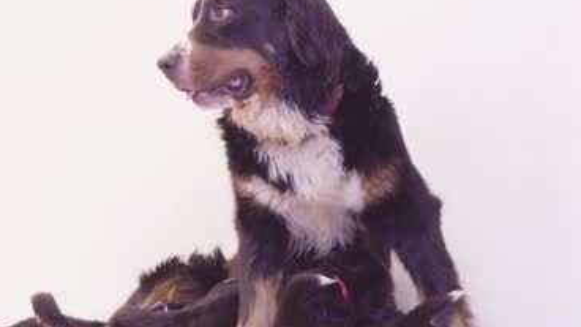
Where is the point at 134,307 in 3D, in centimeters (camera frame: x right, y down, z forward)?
(-43, 40, 280)

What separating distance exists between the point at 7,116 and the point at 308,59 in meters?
2.15

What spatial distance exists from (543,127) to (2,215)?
2.39 metres

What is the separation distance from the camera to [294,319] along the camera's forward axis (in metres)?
2.27

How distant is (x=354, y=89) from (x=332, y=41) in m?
0.14

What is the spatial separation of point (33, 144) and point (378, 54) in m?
1.66

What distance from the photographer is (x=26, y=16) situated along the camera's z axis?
4253mm

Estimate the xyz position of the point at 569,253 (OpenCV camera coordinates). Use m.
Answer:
(0.75, 0.24, 2.74)

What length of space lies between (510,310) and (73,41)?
213 centimetres

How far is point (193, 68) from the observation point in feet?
8.26

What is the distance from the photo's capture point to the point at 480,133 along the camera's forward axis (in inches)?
116

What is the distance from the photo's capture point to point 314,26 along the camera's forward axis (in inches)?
98.2

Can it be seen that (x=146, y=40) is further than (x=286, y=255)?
Yes

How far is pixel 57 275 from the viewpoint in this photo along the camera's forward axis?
13.0 feet

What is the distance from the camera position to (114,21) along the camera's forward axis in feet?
12.9

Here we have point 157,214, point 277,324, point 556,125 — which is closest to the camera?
point 277,324

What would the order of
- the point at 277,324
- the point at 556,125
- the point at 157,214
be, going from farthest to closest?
the point at 157,214
the point at 556,125
the point at 277,324

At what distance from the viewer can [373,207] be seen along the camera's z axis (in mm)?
2532

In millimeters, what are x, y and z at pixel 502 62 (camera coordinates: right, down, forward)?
(610, -290, 2910)

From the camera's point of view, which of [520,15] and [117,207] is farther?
[117,207]

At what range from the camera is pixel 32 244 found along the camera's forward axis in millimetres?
4082

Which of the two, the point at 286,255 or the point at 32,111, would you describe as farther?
the point at 32,111

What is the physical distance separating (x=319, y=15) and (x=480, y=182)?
30.2 inches
